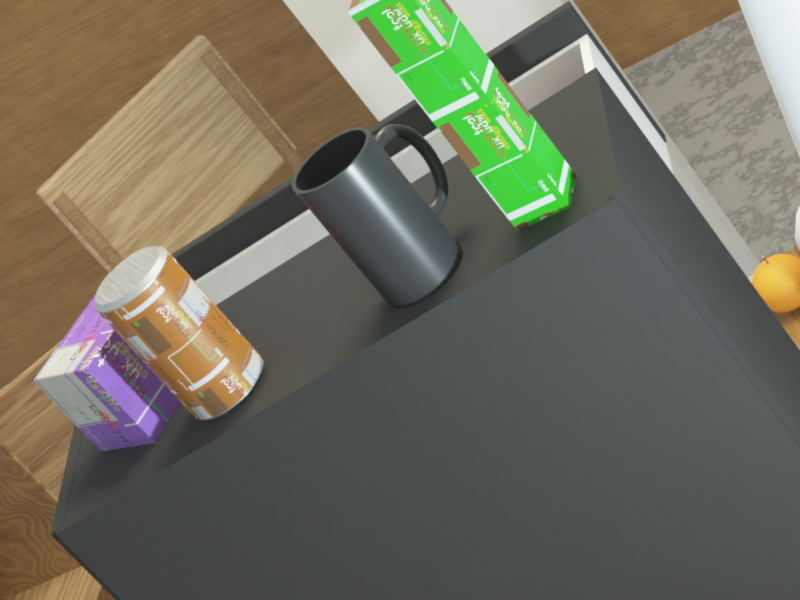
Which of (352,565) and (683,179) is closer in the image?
(352,565)

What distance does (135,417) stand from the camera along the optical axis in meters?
1.537

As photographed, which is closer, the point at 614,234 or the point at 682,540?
the point at 614,234

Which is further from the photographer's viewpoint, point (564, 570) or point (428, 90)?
point (564, 570)

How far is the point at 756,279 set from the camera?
211.1 centimetres

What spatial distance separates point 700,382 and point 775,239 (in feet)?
7.699

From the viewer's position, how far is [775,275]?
209.5cm

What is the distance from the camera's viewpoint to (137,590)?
5.132ft

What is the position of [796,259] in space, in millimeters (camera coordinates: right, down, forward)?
(403, -41, 2107)

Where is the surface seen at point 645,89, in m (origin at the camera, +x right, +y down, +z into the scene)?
(0.535, -0.459, 4.522)

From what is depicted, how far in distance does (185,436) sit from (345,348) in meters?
0.146

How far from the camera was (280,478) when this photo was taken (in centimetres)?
151.1

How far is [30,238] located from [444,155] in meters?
3.577

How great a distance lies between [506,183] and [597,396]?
0.567ft

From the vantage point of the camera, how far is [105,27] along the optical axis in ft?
15.750

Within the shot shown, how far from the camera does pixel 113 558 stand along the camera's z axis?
1.548 meters

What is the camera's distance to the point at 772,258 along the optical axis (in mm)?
2113
